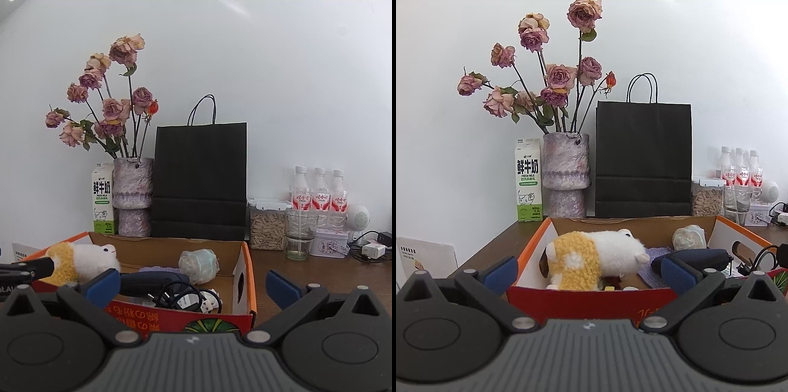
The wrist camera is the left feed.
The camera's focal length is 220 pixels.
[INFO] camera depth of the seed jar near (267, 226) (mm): 550
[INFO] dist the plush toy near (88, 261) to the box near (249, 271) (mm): 220
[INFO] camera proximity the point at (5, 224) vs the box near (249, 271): box near (249, 271)
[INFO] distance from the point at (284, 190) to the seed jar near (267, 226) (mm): 150
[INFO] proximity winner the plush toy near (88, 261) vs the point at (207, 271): plush toy near (88, 261)
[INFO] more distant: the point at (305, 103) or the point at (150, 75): point at (150, 75)
